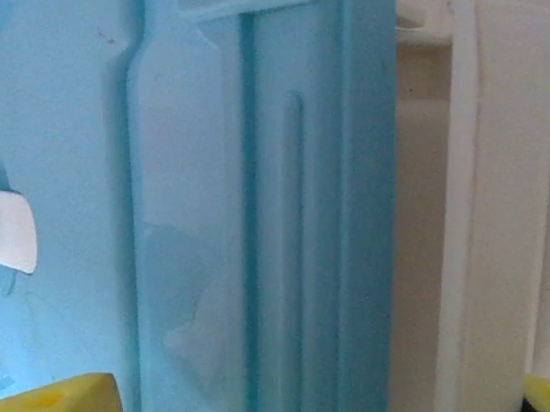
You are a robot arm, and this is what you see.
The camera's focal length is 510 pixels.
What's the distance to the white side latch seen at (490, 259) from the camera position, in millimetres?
72 millimetres
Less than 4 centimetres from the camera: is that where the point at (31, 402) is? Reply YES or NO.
NO
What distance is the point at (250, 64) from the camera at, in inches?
3.0 inches
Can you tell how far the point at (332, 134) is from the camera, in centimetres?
7.0 centimetres
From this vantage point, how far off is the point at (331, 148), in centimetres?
7.0 centimetres
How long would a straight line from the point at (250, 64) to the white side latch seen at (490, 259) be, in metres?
0.046 metres
